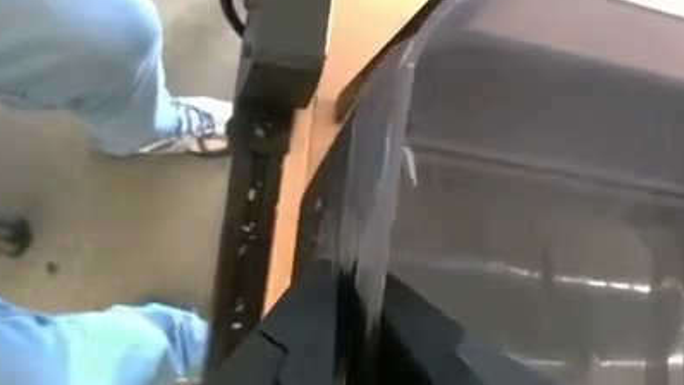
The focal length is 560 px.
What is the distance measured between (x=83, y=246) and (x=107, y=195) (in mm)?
100

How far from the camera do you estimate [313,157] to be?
237 mm

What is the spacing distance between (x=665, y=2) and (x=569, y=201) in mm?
179

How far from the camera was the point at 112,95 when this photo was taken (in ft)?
1.712

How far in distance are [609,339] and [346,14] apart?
170 millimetres

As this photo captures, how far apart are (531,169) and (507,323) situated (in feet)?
0.179

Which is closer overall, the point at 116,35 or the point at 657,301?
the point at 657,301

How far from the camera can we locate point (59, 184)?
961 mm

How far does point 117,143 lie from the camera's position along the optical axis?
777 millimetres

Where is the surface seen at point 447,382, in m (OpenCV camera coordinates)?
(0.012, 0.021, 0.063)

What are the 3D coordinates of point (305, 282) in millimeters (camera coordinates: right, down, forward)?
(-6, 15, 93)

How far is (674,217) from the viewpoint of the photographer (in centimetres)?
21.5

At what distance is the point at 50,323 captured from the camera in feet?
1.630

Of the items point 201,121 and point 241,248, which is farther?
point 201,121

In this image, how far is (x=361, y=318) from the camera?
91 millimetres

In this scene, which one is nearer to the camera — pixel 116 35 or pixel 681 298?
pixel 681 298

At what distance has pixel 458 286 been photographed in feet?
0.635

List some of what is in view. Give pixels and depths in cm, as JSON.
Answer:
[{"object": "dark smoky grey plastic basket", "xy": [580, 234], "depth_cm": 20.6}]
